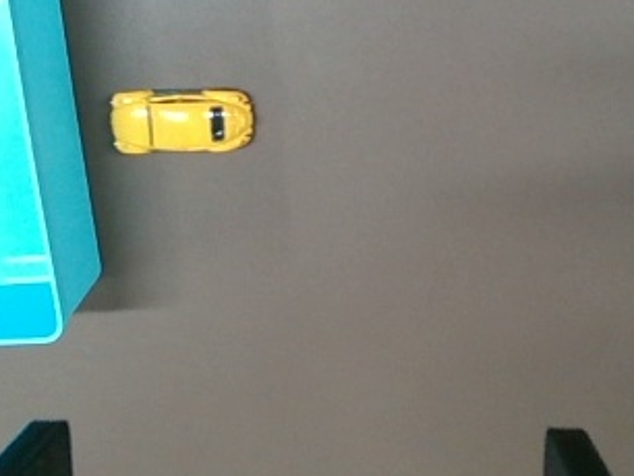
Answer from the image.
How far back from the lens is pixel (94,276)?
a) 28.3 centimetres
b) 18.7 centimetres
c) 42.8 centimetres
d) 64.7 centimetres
d

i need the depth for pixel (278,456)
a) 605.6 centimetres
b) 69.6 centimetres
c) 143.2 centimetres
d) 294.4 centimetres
b

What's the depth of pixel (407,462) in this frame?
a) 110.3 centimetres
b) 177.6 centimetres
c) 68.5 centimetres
c

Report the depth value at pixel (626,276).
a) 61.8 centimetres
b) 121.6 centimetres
a

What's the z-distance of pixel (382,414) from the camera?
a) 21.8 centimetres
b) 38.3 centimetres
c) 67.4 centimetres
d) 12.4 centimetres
c

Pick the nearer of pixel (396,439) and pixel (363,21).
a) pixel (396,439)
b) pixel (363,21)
b

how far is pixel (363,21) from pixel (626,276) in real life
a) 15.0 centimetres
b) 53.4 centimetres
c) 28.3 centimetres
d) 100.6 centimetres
c

